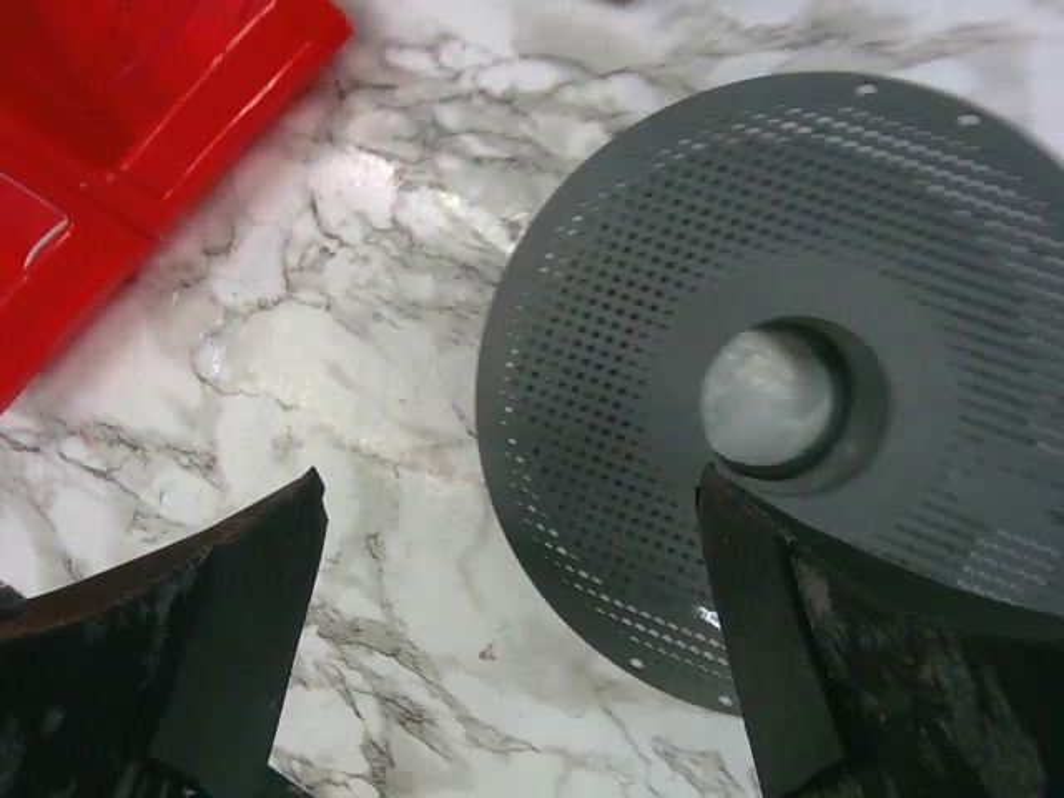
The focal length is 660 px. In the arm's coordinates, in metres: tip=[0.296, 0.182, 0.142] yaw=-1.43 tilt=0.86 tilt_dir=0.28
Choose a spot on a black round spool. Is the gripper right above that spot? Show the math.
Black round spool: pixel (862, 208)
Spot straight below the gripper: (548, 459)
Error right in the picture ≈ 0.094 m
Error up in the picture ≈ 0.074 m
Picture right, in the arm's axes = (cos(yaw), sin(yaw)) = (cos(-1.43), sin(-1.43)) = (0.140, -0.990)
Picture up, in the arm's axes = (-sin(yaw), cos(yaw)) = (0.990, 0.140)
Move = error right × picture right + error up × picture up = 0.094 × (0.140, -0.990) + 0.074 × (0.990, 0.140) = (0.086, -0.083) m
Target = tip + move = (0.296, 0.182) + (0.086, -0.083) = (0.382, 0.099) m
Length of the move = √(0.086² + (-0.083)²) = 0.120 m
Lined up (within 0.02 m)? 0.120 ≥ 0.02, so no
